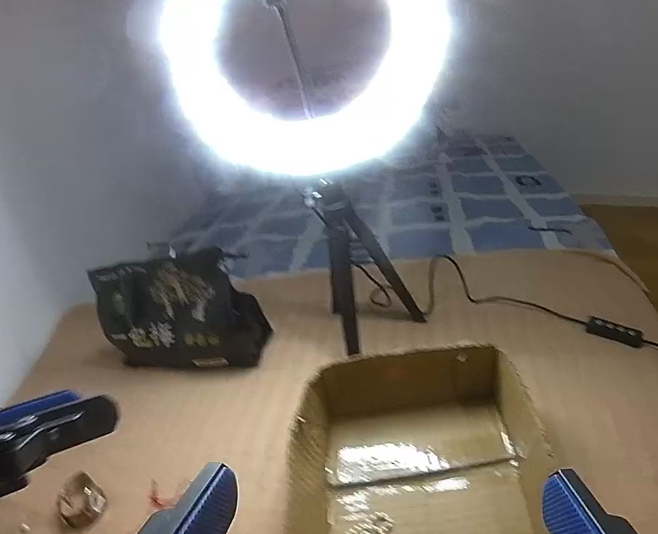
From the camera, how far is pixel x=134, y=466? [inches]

around 14.8 inches

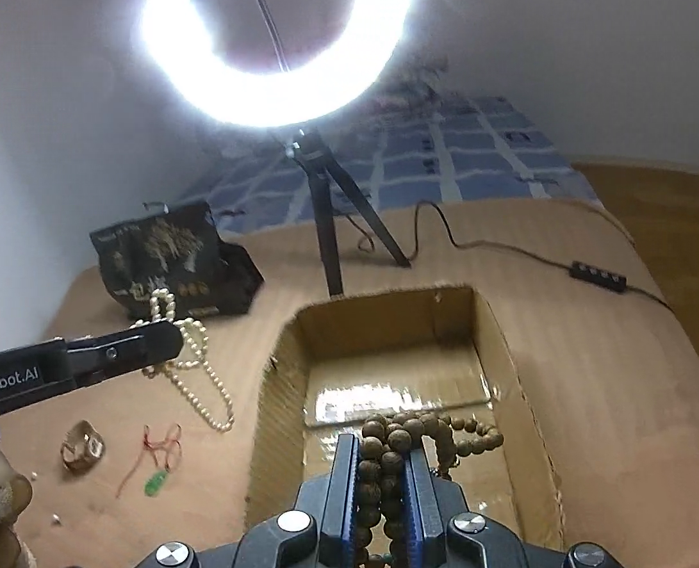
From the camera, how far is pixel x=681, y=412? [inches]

around 9.1 inches

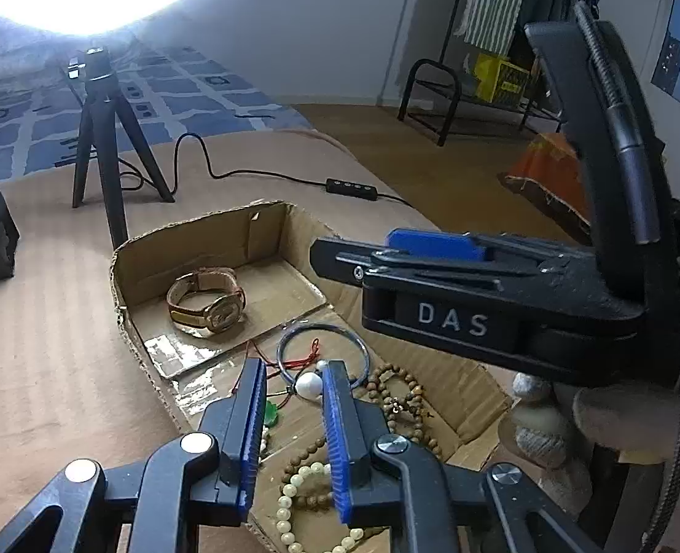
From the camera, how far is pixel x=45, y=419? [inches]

around 7.3 inches

